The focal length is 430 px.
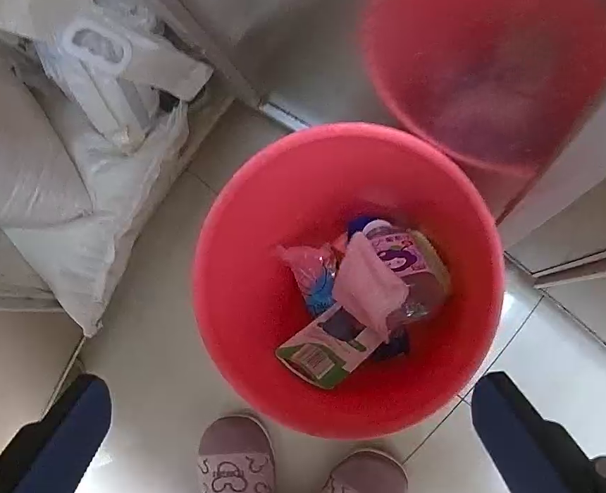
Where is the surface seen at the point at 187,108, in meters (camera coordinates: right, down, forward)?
(-0.125, -0.151, 0.438)

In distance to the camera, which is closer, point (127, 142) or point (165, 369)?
point (127, 142)

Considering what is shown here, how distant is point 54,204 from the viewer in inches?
14.74

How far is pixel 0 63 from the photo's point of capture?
0.285 metres

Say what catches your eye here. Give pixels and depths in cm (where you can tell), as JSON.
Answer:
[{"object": "red bucket", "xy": [213, 293], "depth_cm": 26.9}, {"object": "crumpled paper tissue", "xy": [370, 281]}]

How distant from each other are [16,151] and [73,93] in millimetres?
88

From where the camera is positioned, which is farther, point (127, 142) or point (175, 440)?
point (175, 440)

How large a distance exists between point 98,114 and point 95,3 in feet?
0.397

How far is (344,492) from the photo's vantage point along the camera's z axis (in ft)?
1.455

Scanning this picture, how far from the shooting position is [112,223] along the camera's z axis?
0.439m

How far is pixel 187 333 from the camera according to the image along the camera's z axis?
55.6 centimetres

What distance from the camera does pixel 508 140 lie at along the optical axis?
0.195 metres

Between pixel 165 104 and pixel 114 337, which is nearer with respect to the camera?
pixel 165 104

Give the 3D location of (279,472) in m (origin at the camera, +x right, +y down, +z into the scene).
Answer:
(-0.030, 0.296, 0.505)

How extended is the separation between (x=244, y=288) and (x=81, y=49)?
26.5 cm

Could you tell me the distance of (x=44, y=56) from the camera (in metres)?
0.311

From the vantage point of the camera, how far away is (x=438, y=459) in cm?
45.9

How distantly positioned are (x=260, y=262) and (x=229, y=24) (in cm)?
18.5
